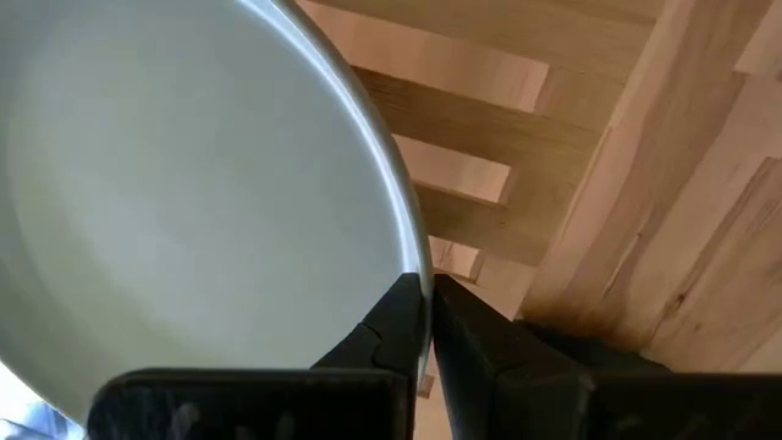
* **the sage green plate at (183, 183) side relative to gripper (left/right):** left
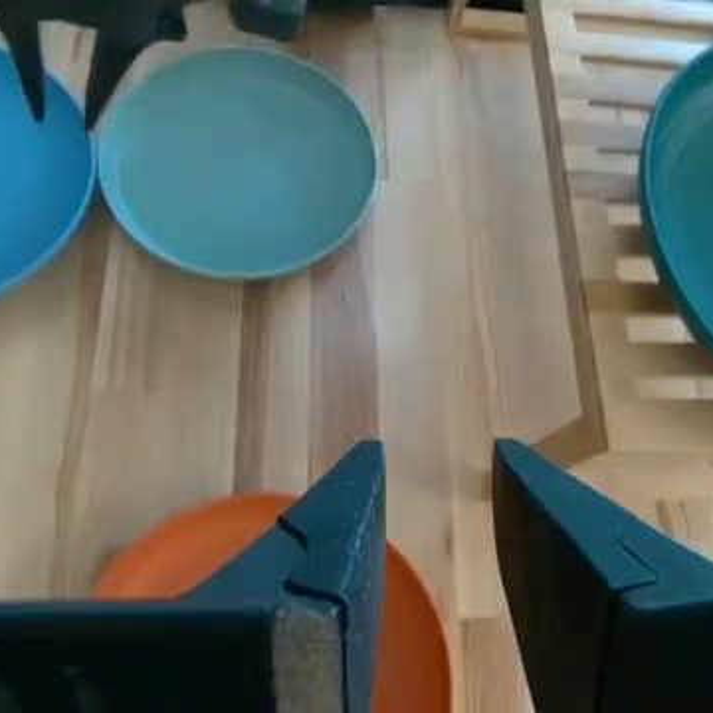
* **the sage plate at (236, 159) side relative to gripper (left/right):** left
